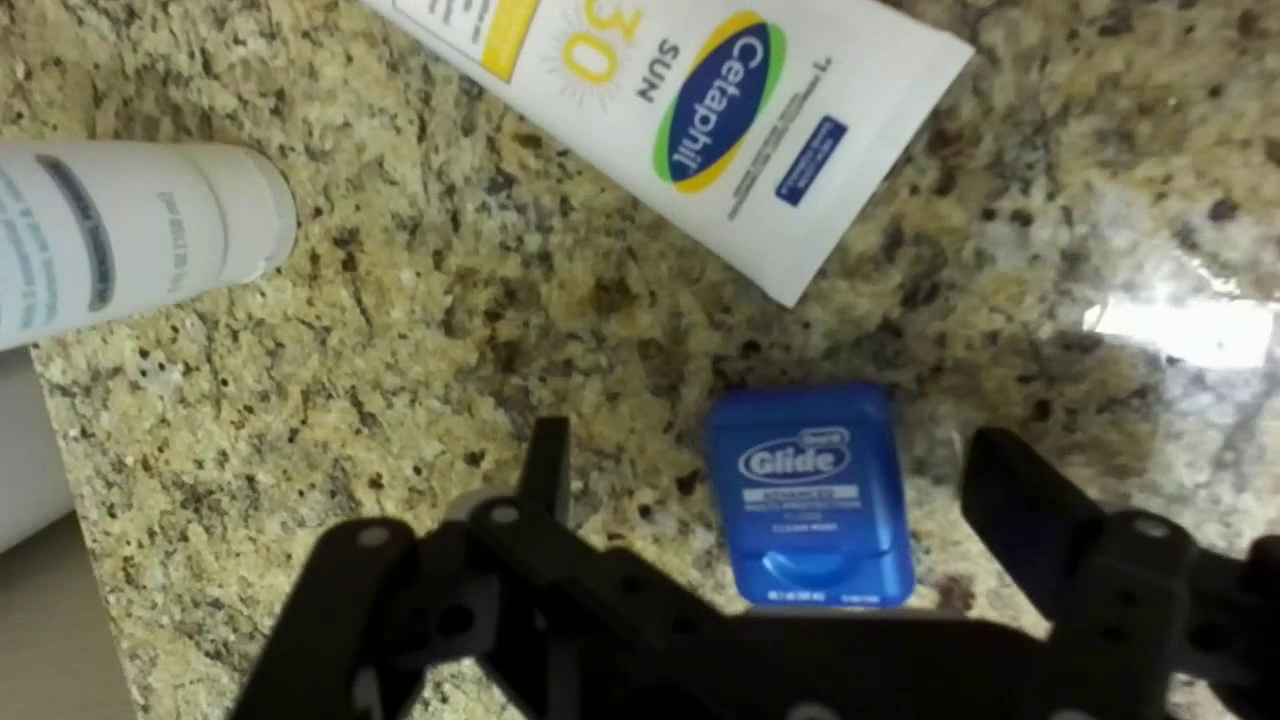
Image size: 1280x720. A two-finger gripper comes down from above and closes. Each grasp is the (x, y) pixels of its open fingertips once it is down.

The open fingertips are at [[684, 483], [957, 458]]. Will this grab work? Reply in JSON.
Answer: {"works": true}

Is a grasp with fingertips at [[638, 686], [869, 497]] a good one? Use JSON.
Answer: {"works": false, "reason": "finger_hits_object"}

